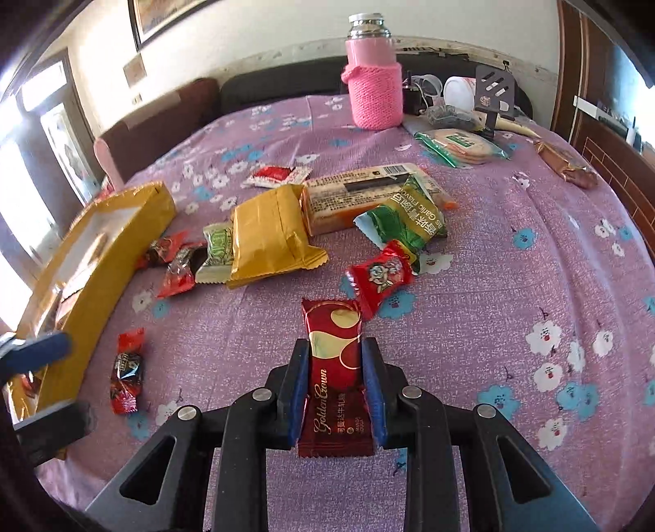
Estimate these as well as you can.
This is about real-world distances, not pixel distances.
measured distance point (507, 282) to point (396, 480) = 0.136 meters
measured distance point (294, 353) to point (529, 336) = 0.133 meters
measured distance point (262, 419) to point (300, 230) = 0.117 meters
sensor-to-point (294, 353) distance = 0.102 meters
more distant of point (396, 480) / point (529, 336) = Point (529, 336)
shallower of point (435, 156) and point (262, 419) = Point (262, 419)
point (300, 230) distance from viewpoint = 0.157 meters
